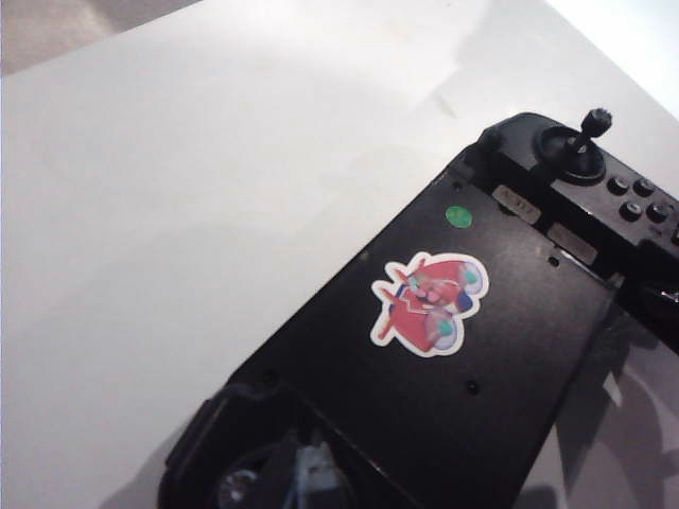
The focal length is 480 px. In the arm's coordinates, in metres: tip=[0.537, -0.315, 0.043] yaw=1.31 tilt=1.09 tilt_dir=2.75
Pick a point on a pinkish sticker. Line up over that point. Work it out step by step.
Pinkish sticker: at (432, 292)
Spot straight below the gripper: (261, 489)
Gap right in the picture ≈ 0.049 m
Gap up in the picture ≈ 0.062 m
Picture right, in the arm's axes = (cos(yaw), sin(yaw)) = (cos(1.31), sin(1.31)) = (0.258, 0.966)
Picture up, in the arm's axes = (-sin(yaw), cos(yaw)) = (-0.966, 0.258)
Move = gap right · picture right + gap up · picture up = 0.049 · (0.258, 0.966) + 0.062 · (-0.966, 0.258) = (-0.047, 0.063) m
New position = tip + move = (0.537, -0.315) + (-0.047, 0.063) = (0.490, -0.252) m
Distance to move = √((-0.047)² + 0.063²) = 0.079 m
Lined up before moving (within 0.02 m)? 0.079 ≥ 0.02, so no
